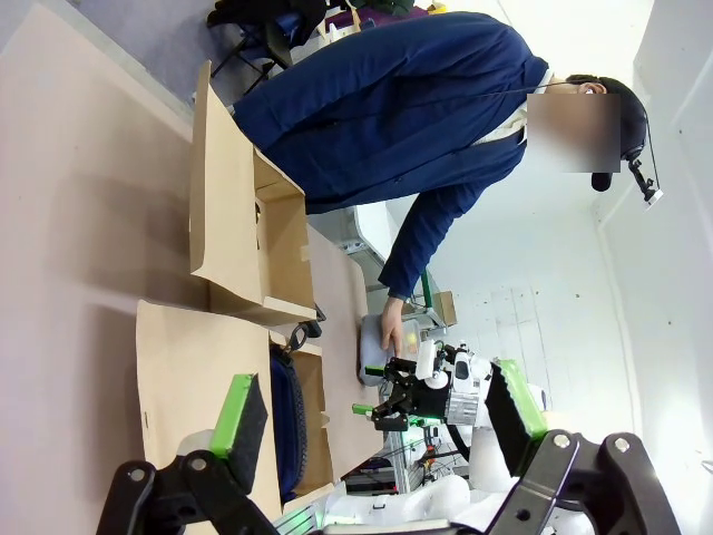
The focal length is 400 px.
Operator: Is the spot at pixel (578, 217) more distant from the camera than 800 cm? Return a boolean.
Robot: False
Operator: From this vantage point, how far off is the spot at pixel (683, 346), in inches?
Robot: Maybe 91.0 in.
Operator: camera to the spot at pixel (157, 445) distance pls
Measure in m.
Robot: Roughly 0.306 m.
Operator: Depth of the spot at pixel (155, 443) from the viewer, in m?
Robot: I'd estimate 0.306 m.
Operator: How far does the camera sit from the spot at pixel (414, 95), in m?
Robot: The camera is 0.726 m from the spot at pixel (414, 95).
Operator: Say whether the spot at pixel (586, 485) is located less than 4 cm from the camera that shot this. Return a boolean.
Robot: False
